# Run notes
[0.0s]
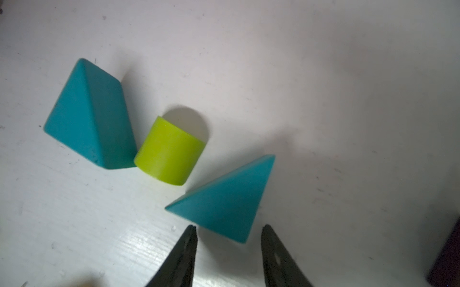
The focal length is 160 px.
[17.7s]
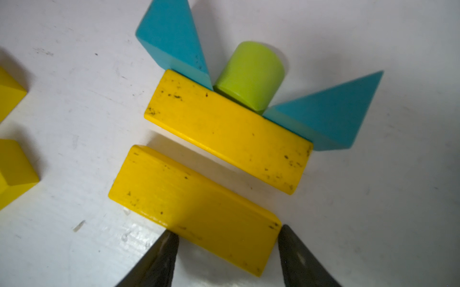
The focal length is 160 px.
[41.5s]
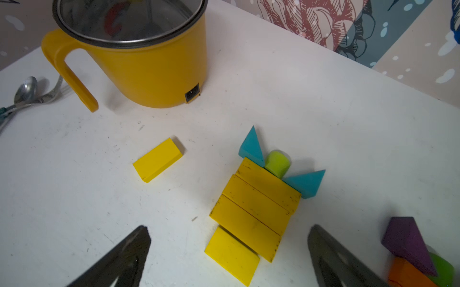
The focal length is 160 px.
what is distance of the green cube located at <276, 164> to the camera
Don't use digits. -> Twenty-three centimetres.
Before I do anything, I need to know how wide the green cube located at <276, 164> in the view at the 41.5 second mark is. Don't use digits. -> Three centimetres.
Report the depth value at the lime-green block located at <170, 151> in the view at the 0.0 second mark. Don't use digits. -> Nine centimetres.
